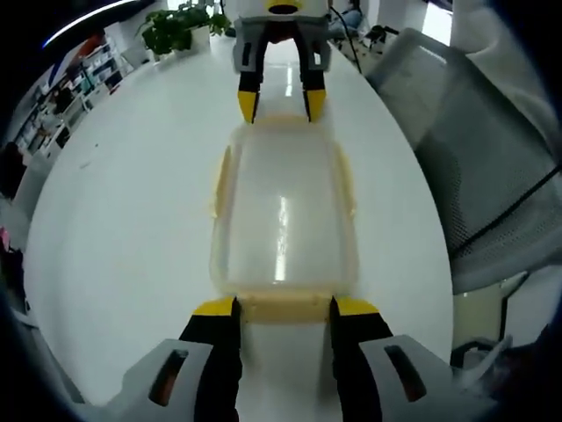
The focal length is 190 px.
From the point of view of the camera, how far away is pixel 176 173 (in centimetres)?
18.1

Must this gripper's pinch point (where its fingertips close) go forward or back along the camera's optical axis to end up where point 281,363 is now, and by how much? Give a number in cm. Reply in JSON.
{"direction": "back", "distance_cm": 2.1}

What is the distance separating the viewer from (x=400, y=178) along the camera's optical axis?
0.17 meters

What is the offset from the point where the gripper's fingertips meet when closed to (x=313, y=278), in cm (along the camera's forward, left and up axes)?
(0.8, -2.4, 0.1)

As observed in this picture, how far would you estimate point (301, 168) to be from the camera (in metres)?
0.18

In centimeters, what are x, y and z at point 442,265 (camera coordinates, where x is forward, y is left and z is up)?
(13.0, -15.5, -5.3)

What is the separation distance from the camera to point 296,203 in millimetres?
161

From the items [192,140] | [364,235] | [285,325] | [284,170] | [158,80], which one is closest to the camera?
[285,325]

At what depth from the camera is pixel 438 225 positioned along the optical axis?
0.490 feet

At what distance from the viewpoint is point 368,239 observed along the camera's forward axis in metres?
0.15

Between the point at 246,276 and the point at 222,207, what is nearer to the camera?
the point at 246,276

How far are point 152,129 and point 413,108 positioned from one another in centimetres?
43.7

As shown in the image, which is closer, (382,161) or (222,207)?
(222,207)

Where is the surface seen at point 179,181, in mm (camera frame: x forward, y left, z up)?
(175, 114, 32)

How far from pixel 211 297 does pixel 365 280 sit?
0.398 feet

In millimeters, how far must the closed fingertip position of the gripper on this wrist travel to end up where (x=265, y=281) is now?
14

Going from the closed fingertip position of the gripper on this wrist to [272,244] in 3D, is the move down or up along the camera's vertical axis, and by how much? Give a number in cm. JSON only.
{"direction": "up", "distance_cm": 2.5}

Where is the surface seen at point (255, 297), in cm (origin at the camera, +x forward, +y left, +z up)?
(11.8, 2.1, -5.9)

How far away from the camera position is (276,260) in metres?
0.14

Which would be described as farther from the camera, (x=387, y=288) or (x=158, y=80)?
(x=158, y=80)

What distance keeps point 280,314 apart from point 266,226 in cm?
7.0

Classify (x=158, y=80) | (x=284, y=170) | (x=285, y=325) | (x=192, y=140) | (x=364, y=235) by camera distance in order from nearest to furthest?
(x=285, y=325) → (x=364, y=235) → (x=284, y=170) → (x=192, y=140) → (x=158, y=80)

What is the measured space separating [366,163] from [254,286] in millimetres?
162

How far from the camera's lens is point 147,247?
14.2 cm

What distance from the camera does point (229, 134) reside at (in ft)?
0.67

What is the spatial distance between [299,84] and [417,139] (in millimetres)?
214

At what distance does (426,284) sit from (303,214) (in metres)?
0.13
